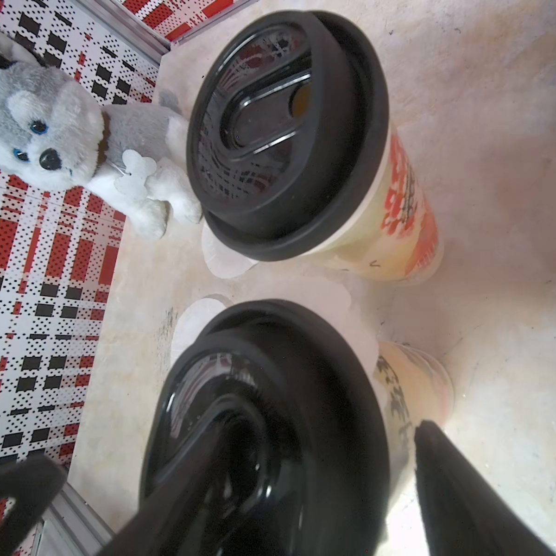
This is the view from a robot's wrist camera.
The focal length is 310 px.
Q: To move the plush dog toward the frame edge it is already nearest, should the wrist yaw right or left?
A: right
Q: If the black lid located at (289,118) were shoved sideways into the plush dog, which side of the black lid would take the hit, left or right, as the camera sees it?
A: left
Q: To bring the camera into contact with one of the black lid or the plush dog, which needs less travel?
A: the black lid
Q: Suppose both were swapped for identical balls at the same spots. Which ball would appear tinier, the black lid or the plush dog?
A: the plush dog
